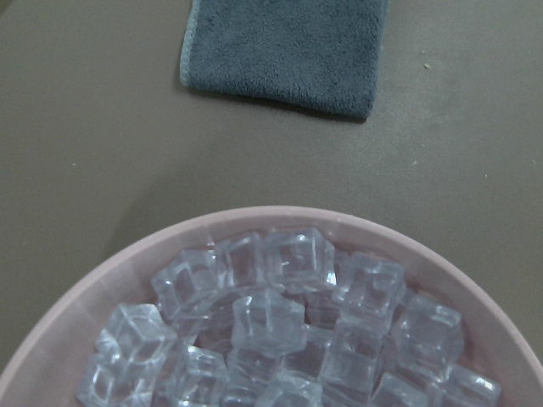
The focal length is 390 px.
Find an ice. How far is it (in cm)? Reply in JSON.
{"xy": [268, 320], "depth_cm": 16.6}
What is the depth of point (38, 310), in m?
0.223
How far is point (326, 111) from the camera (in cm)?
24.7
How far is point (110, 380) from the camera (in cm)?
16.2
